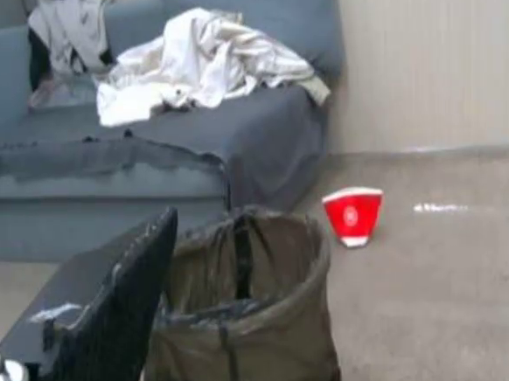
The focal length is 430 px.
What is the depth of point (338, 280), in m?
1.00
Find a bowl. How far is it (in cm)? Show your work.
Location: (354, 216)
Opposite edges: (327, 218), (379, 218)
Size in pixels = 379 - 327 = 52 px
Physical size ~ 13.2 cm
Depth = focal length * physical size / size in pixels = 430 * 13.2 / 52 = 109.2 cm
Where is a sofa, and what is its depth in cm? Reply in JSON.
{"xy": [61, 149], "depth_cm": 115.1}
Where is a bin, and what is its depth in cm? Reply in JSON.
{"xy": [249, 349], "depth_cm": 45.8}
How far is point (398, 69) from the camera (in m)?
1.52
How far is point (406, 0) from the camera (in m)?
1.44
